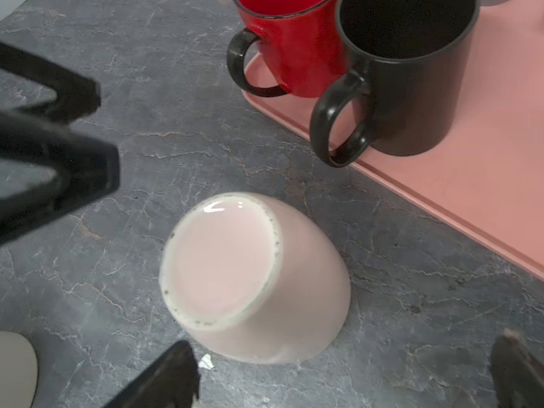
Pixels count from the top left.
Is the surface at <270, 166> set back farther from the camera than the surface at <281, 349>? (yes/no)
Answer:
yes
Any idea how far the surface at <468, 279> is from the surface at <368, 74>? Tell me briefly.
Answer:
Looks like 13.7 cm.
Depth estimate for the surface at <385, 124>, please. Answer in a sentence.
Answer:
The surface at <385, 124> sits about 20.0 cm away.
